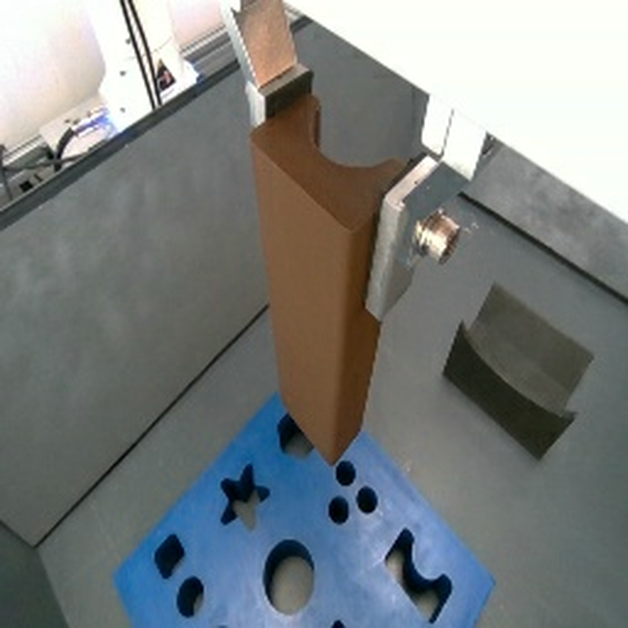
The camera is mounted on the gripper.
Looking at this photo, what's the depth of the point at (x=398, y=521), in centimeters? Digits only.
33.7
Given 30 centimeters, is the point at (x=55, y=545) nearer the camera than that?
No.
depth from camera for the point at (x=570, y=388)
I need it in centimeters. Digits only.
43.2
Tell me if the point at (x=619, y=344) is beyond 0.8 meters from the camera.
No.
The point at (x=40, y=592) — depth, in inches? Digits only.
13.9
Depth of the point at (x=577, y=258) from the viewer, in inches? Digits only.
20.3
